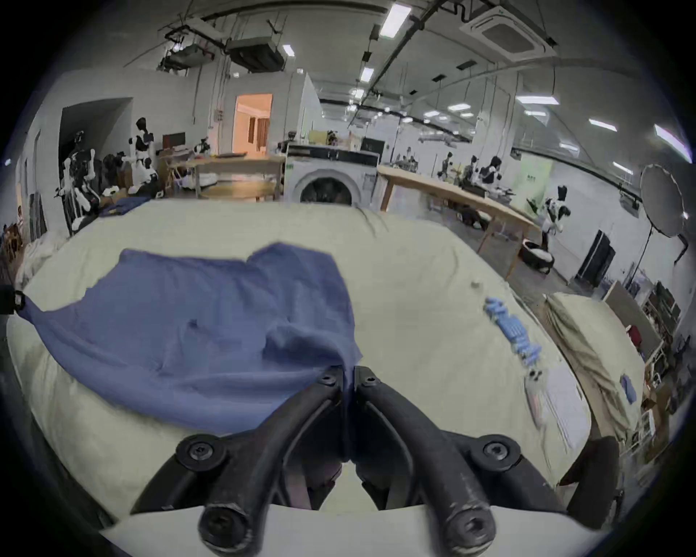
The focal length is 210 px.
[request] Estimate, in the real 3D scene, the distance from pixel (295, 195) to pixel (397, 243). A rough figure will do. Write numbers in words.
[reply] Thirty-six inches
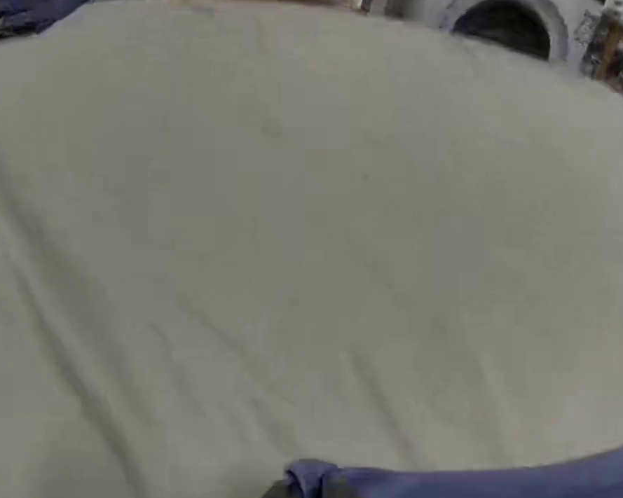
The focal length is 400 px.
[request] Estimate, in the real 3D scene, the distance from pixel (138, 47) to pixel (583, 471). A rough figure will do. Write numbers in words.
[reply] Twenty-two inches
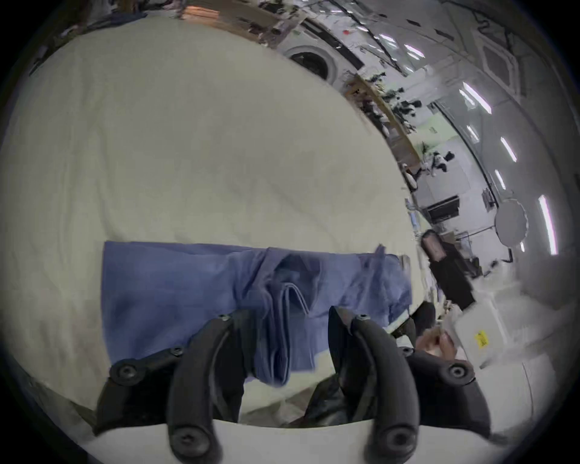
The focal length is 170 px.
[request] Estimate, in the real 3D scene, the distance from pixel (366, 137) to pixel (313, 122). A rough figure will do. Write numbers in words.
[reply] Sixteen inches
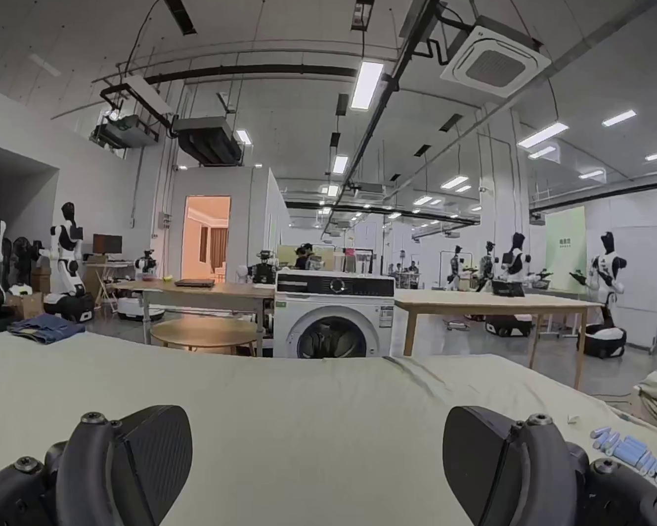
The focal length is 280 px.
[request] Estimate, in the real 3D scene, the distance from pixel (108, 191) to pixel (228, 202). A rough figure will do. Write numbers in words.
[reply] One hundred ten inches
